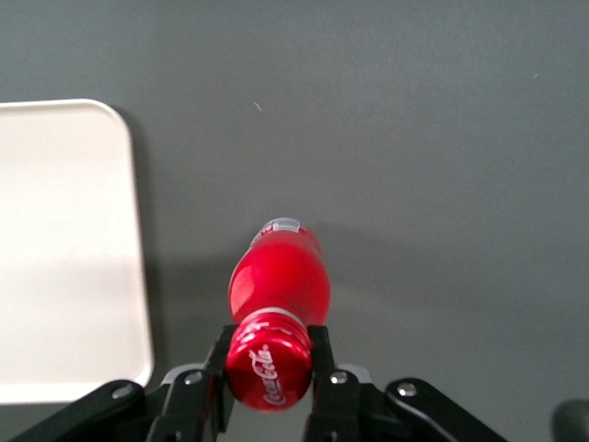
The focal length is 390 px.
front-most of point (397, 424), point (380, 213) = point (397, 424)
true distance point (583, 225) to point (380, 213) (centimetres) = 17.5
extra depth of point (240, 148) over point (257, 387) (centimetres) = 20.1
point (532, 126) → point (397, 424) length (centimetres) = 31.1
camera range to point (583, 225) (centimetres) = 33.2
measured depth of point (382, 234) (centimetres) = 33.5
